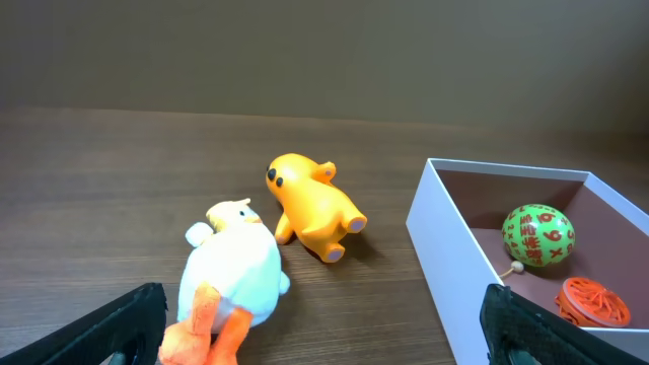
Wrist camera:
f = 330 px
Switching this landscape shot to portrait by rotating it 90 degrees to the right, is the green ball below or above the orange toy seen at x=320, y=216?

below

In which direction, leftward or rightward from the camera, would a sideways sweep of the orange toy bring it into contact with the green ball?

rightward

